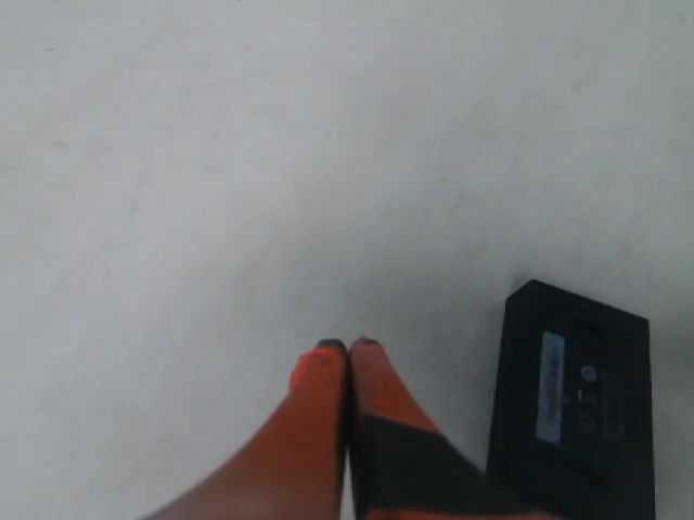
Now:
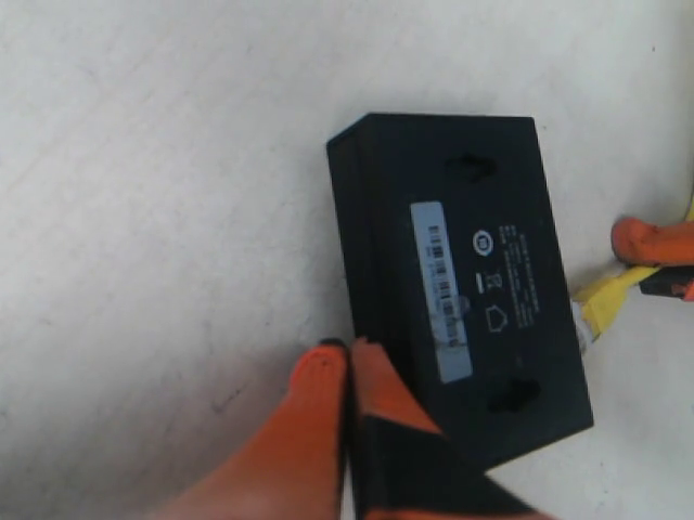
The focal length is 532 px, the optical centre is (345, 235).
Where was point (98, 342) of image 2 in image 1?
hidden
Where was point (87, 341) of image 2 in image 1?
hidden
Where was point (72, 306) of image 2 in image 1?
hidden
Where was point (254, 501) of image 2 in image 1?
on the gripper
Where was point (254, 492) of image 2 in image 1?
on the gripper
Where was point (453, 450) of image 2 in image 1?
on the gripper
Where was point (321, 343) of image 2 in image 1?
on the gripper
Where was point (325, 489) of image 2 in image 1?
on the gripper
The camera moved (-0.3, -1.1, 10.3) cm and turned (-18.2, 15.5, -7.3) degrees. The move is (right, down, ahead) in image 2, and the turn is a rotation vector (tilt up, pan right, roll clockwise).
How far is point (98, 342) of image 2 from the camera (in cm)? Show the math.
In image 1: hidden, so can't triangulate
Estimated depth ≈ 10.2 cm
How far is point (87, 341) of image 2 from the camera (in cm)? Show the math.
In image 1: hidden, so can't triangulate
Estimated depth ≈ 10.2 cm
